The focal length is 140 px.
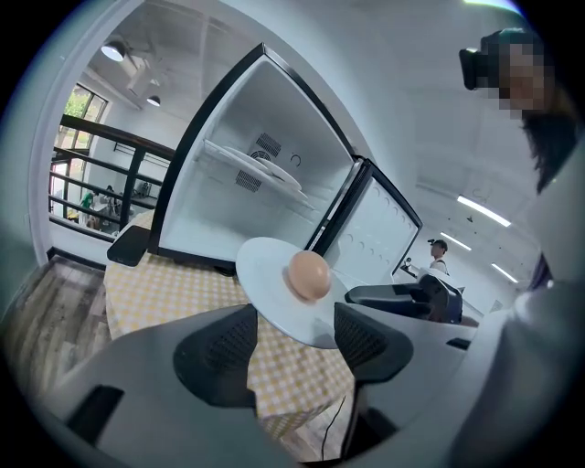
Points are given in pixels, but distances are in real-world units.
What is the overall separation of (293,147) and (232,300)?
532 millimetres

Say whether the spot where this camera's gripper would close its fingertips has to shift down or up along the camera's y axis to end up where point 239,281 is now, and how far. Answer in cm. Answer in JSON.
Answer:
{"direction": "down", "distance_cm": 7.3}

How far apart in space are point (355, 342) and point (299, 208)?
463mm

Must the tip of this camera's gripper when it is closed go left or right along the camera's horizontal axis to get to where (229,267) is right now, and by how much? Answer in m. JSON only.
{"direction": "left", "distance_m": 0.169}

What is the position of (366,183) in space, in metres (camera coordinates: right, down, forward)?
(0.219, -0.156, 0.378)

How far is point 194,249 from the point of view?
0.262 meters

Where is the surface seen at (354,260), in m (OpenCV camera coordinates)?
(0.213, 0.090, 0.463)

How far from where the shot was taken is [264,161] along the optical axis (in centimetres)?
30.7

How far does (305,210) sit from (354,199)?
0.166 metres

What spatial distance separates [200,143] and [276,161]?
0.315 m

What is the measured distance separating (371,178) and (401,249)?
13.42 inches

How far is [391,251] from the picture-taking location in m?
0.493

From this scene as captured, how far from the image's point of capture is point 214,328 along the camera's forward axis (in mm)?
53

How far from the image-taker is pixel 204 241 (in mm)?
310

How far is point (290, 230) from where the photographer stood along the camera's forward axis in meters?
0.506

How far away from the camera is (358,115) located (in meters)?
1.208

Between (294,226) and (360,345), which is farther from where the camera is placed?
(294,226)

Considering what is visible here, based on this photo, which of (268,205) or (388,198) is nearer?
(388,198)

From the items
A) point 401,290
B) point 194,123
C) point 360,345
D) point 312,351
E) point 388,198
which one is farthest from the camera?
point 388,198

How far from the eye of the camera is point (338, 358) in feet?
0.806

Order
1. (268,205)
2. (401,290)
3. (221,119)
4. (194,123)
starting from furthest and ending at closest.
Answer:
1. (268,205)
2. (221,119)
3. (194,123)
4. (401,290)

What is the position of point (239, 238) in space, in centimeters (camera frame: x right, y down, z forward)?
(-18.1, 1.2, 44.4)

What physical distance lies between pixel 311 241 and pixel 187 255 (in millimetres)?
343

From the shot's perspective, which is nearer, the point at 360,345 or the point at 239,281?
the point at 360,345

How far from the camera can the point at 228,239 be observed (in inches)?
15.57

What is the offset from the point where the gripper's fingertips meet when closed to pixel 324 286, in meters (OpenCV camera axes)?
(0.019, -0.007, 0.006)

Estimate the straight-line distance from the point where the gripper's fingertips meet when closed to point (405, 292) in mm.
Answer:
123
